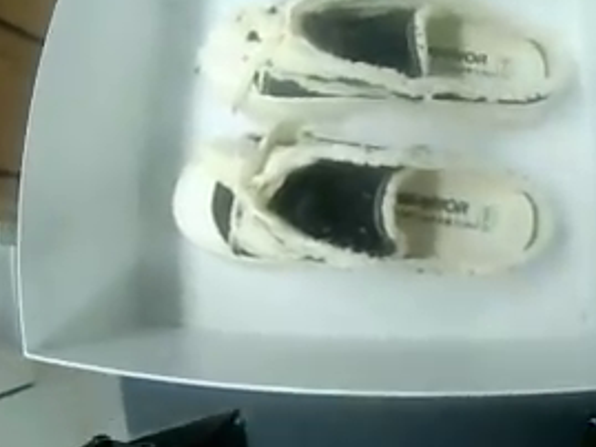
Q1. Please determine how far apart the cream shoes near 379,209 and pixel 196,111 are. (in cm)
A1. 20.1 centimeters

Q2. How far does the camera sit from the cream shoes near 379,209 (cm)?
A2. 26.2 centimeters

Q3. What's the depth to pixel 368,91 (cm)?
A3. 29.1 centimeters

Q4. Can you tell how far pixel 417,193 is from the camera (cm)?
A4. 31.0 centimeters

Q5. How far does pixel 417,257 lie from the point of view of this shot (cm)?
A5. 30.0 centimeters

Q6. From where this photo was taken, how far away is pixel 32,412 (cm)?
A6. 123.5 centimeters

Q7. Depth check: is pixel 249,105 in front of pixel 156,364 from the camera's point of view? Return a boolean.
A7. false

